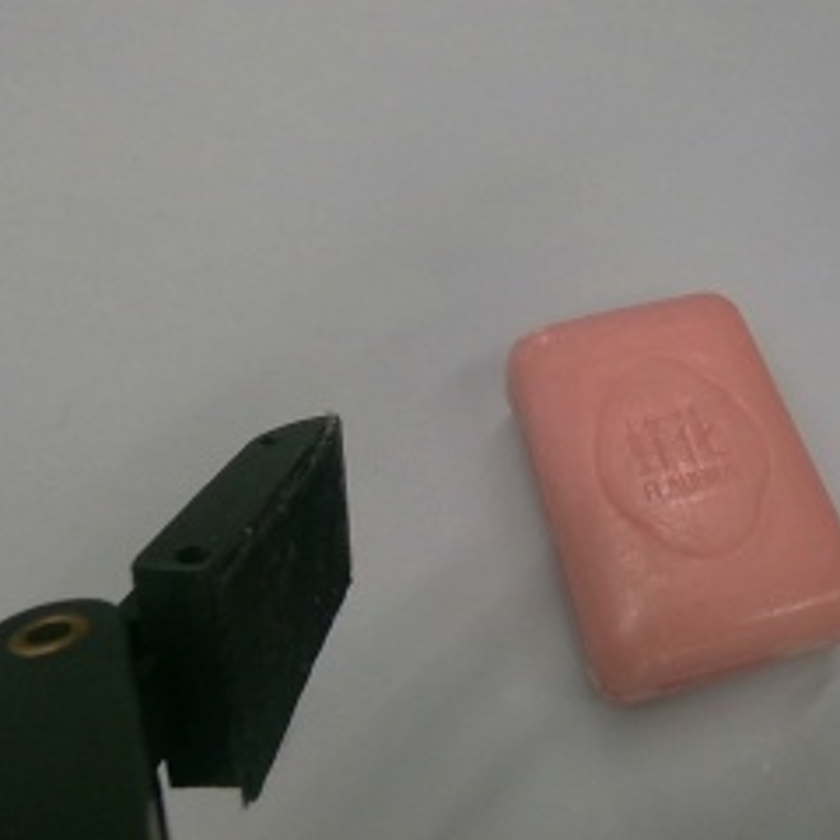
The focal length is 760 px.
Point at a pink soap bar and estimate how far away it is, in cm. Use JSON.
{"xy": [698, 533], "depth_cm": 13.9}
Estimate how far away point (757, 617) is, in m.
0.13
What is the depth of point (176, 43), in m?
0.26
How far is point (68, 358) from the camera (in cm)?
19.5
